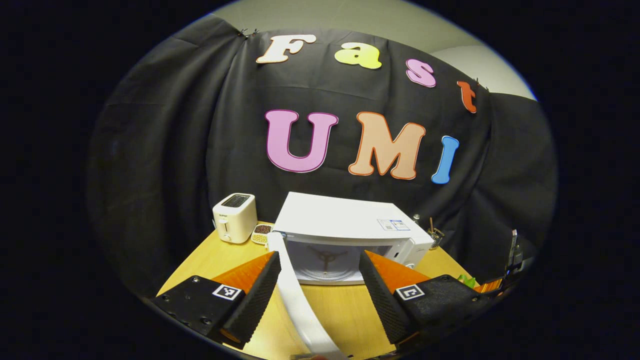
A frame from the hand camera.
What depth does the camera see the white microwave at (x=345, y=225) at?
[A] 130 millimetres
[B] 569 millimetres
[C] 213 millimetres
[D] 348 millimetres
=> D
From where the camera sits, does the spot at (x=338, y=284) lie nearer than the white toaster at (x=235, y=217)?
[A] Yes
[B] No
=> A
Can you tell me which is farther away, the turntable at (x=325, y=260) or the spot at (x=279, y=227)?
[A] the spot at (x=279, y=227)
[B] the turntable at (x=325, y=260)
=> B
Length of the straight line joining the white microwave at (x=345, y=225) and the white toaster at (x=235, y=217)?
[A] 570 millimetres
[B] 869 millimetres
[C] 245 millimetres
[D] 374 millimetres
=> D
